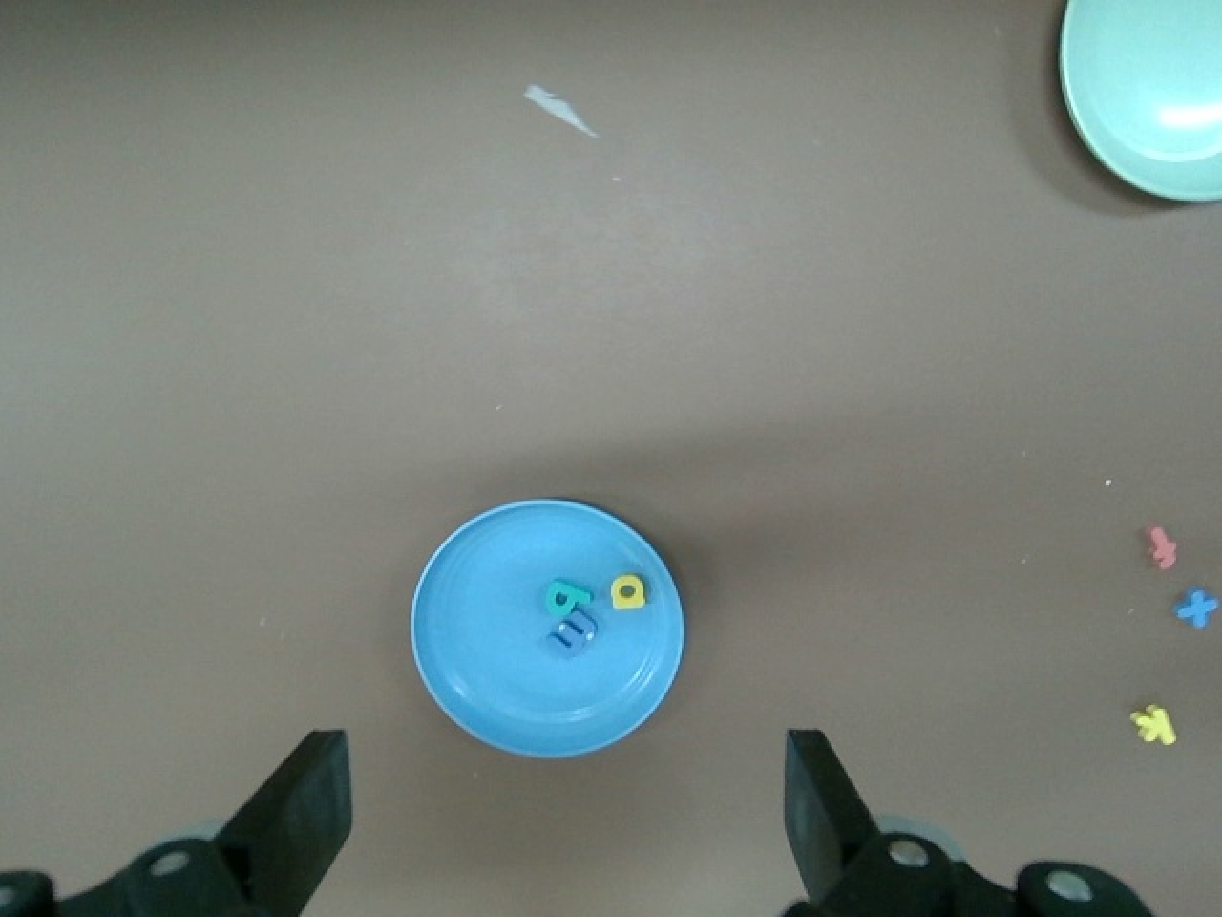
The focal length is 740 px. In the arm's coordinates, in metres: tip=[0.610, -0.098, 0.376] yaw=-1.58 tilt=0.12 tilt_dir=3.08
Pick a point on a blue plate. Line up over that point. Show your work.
Blue plate: at (527, 698)
Spot straight below the gripper: (605, 445)
Offset right in the picture ≈ -0.063 m
Offset up in the picture ≈ -0.192 m
Picture right, in the arm's axes = (cos(yaw), sin(yaw)) = (cos(-1.58), sin(-1.58)) = (-0.009, -1.000)
Picture up, in the arm's axes = (-sin(yaw), cos(yaw)) = (1.000, -0.009)
Move = offset right · picture right + offset up · picture up = -0.063 · (-0.009, -1.000) + (-0.192) · (1.000, -0.009) = (-0.191, 0.065) m
Target = tip + move = (0.610, -0.098) + (-0.191, 0.065) = (0.419, -0.033) m
Length of the move = √((-0.191)² + 0.065²) = 0.202 m
Lined up to begin with (within 0.02 m)? 0.202 ≥ 0.02, so no
